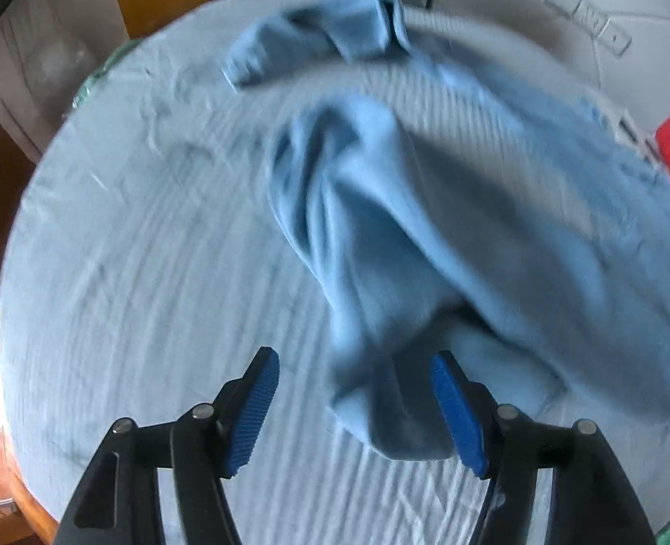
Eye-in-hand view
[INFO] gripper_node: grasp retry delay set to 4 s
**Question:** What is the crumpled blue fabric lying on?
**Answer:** The crumpled blue fabric is on a pale, striped covering.

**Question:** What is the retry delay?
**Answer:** 4 s

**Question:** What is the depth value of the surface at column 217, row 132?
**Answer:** 0.200 m

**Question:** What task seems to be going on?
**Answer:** A gripper seems to be about to handle a crumpled piece of blue fabric.

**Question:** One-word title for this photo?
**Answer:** Fabric

